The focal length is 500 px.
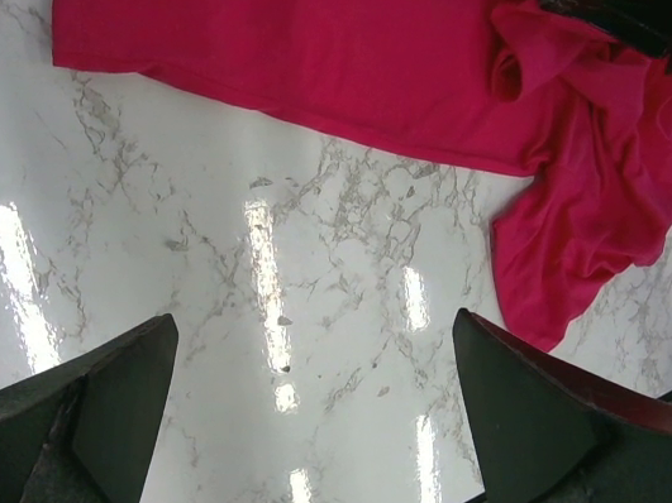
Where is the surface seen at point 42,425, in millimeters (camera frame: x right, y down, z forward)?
(-46, 27, 75)

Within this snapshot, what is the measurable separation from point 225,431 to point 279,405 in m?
0.04

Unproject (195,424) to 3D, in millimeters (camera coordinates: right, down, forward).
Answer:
(-89, 109, 308)

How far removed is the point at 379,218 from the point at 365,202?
16 millimetres

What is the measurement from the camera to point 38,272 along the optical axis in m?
0.25

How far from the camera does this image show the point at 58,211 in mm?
253

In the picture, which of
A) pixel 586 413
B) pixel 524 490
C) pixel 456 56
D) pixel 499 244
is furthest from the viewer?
pixel 499 244

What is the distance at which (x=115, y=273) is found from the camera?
27.1 cm

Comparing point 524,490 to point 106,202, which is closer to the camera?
point 524,490

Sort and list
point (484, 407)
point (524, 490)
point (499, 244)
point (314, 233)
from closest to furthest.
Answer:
point (524, 490) → point (484, 407) → point (314, 233) → point (499, 244)

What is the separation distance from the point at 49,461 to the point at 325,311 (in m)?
0.27

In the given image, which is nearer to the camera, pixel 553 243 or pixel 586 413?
pixel 586 413

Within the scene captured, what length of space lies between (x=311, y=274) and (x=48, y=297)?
0.511ft

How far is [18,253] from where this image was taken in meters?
0.25

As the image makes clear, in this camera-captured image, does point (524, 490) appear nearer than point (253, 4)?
Yes

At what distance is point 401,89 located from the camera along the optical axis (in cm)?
33.7

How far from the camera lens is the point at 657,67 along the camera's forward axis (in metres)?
0.40

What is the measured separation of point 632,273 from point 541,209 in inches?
6.94

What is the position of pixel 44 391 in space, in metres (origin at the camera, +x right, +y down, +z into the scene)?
(-0.052, 0.025, 0.086)

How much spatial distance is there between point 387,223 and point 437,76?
10.7 centimetres

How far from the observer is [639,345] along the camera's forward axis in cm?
52.9

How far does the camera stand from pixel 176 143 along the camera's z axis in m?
0.28

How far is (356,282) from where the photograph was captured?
1.141 ft
